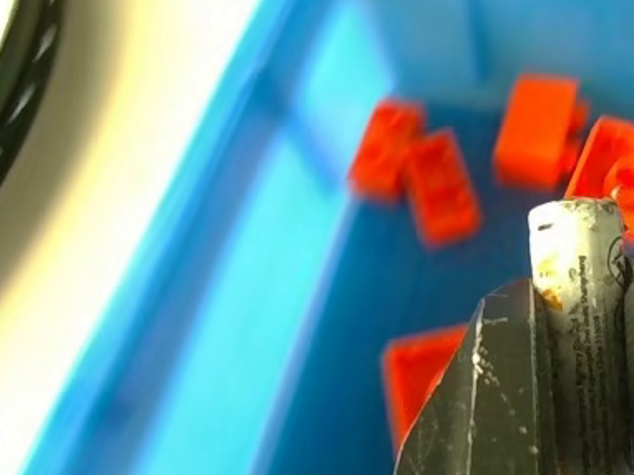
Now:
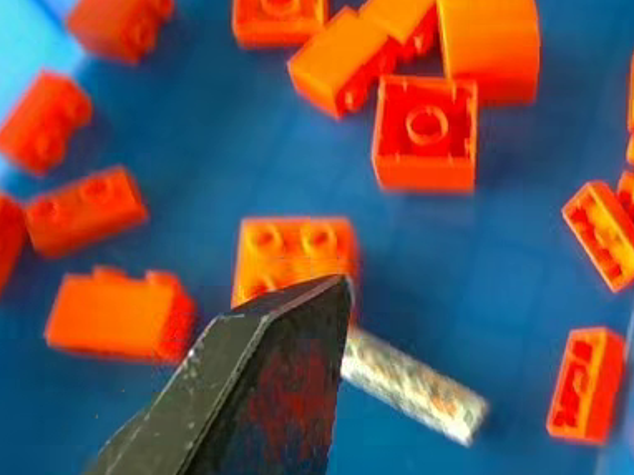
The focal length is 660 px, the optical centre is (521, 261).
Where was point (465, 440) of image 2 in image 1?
out of view
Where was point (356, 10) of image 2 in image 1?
out of view
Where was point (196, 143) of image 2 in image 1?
out of view
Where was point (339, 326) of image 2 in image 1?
on the gripper
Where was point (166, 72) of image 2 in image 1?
out of view
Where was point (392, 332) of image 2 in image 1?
out of view
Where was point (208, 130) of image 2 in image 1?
out of view
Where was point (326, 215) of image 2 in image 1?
out of view
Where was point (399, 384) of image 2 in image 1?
out of view
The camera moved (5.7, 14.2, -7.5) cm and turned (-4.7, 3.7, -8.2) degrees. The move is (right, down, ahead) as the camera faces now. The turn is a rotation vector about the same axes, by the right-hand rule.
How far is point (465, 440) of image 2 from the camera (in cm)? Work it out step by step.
Same point in image 1: out of view, so can't triangulate
Estimated depth ≈ 17.4 cm
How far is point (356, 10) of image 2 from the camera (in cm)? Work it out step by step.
Same point in image 1: out of view, so can't triangulate
Estimated depth ≈ 23.1 cm
